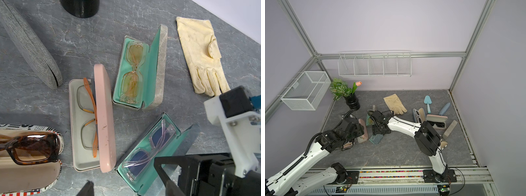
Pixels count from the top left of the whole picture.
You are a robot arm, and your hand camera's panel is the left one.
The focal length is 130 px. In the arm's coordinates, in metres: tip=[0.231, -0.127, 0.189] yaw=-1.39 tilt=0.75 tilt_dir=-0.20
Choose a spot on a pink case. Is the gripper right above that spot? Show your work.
Pink case: at (103, 116)
Where the gripper would land: (104, 167)
Gap right in the picture ~ -0.005 m
Gap up in the picture ~ 0.069 m
Picture right, in the arm's axes = (cos(yaw), sin(yaw)) = (cos(-1.39), sin(-1.39)) = (0.180, -0.984)
Picture up, in the arm's axes = (-sin(yaw), cos(yaw)) = (0.984, 0.180)
Move = gap right * picture right + gap up * picture up = -0.005 * (0.180, -0.984) + 0.069 * (0.984, 0.180) = (0.067, 0.017) m
Target = tip + move = (0.231, -0.127) + (0.067, 0.017) = (0.298, -0.110) m
Length of the move = sqrt(0.067**2 + 0.017**2) = 0.069 m
Lined up (within 0.02 m)? 0.069 >= 0.02, so no
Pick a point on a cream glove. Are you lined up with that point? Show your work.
Cream glove: at (200, 56)
Where the gripper would land: (104, 167)
Gap right in the picture ~ 0.286 m
Gap up in the picture ~ 0.270 m
Picture right, in the arm's axes = (cos(yaw), sin(yaw)) = (cos(-1.39), sin(-1.39)) = (0.180, -0.984)
Picture up, in the arm's axes = (-sin(yaw), cos(yaw)) = (0.984, 0.180)
Move = gap right * picture right + gap up * picture up = 0.286 * (0.180, -0.984) + 0.270 * (0.984, 0.180) = (0.317, -0.233) m
Target = tip + move = (0.231, -0.127) + (0.317, -0.233) = (0.548, -0.360) m
Length of the move = sqrt(0.317**2 + (-0.233)**2) = 0.393 m
Lined up (within 0.02 m)? 0.393 >= 0.02, so no
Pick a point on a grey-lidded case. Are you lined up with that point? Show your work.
Grey-lidded case: at (159, 66)
Where the gripper would land: (104, 167)
Gap right in the picture ~ 0.096 m
Gap up in the picture ~ 0.163 m
Picture right, in the arm's axes = (cos(yaw), sin(yaw)) = (cos(-1.39), sin(-1.39)) = (0.180, -0.984)
Picture up, in the arm's axes = (-sin(yaw), cos(yaw)) = (0.984, 0.180)
Move = gap right * picture right + gap up * picture up = 0.096 * (0.180, -0.984) + 0.163 * (0.984, 0.180) = (0.178, -0.065) m
Target = tip + move = (0.231, -0.127) + (0.178, -0.065) = (0.409, -0.192) m
Length of the move = sqrt(0.178**2 + (-0.065)**2) = 0.189 m
Lined up (within 0.02 m)? 0.189 >= 0.02, so no
